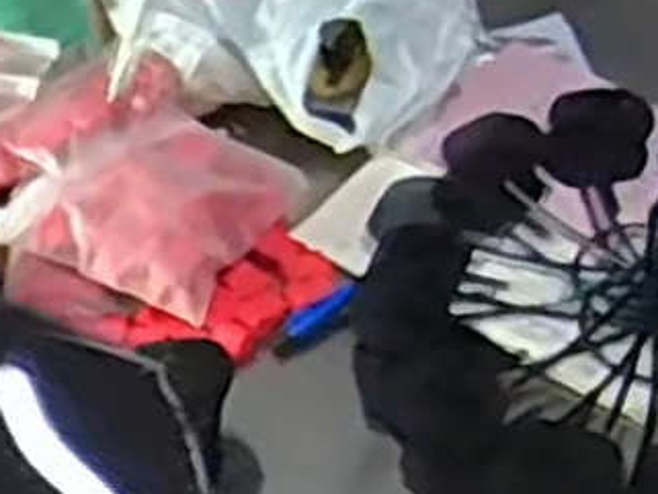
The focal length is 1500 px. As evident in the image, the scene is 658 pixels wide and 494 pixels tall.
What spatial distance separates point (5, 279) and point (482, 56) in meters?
0.35

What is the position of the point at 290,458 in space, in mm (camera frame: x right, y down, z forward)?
(-29, 156, 1112)

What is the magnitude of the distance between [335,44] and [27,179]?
0.21 meters

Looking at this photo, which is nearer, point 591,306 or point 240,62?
point 591,306

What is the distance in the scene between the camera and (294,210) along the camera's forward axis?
0.91 meters

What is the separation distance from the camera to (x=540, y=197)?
874 mm

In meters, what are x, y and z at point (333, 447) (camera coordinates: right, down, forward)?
(0.003, 0.150, 1.118)

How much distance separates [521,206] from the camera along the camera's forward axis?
879 mm

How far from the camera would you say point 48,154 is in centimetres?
88.5

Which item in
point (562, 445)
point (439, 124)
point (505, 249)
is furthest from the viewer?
point (439, 124)

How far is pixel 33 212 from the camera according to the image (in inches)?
33.89

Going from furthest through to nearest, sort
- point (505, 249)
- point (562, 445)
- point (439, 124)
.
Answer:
point (439, 124) → point (505, 249) → point (562, 445)

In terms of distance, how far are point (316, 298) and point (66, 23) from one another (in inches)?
10.45

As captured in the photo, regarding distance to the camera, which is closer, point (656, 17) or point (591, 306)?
point (591, 306)

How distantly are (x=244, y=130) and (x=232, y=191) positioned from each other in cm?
11.0

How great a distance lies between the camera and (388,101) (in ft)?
3.04

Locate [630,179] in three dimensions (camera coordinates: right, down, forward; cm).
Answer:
(18.1, -4.1, 89.4)

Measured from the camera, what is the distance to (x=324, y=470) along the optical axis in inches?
44.15

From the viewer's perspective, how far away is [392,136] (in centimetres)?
93.4

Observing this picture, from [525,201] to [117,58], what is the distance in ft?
0.90

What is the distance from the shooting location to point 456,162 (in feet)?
3.04

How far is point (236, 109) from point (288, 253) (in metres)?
0.13
